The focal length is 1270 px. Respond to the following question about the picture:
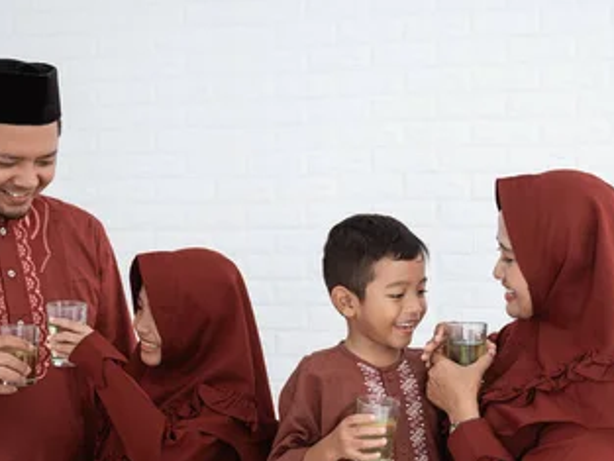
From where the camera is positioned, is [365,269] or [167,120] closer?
[365,269]

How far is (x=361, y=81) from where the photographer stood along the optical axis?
4.80 m

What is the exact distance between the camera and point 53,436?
2.76 metres

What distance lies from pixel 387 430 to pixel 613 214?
1.96 feet

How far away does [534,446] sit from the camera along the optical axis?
2.41 metres

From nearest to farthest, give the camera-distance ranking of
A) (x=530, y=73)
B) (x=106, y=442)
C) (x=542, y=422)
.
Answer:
(x=542, y=422)
(x=106, y=442)
(x=530, y=73)

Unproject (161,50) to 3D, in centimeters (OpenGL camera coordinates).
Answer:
(-58, 72, -511)

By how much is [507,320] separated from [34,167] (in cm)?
228

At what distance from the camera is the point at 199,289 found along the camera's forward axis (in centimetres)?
282

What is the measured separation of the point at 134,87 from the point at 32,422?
261cm

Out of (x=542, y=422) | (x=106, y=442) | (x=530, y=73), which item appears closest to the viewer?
(x=542, y=422)

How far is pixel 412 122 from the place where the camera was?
4724mm

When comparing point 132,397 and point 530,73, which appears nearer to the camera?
point 132,397

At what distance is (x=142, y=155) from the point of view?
5.13 meters

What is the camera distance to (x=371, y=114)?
479 centimetres

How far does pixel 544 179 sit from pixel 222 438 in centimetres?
88

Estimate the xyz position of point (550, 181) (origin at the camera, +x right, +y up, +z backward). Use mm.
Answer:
(469, 94, -2446)

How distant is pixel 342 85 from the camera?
191 inches

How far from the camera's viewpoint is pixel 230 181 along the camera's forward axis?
4.98 meters

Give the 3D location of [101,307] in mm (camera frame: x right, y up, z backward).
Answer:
(-483, -180, -2963)

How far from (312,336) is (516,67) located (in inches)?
49.6

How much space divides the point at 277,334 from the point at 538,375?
8.31ft
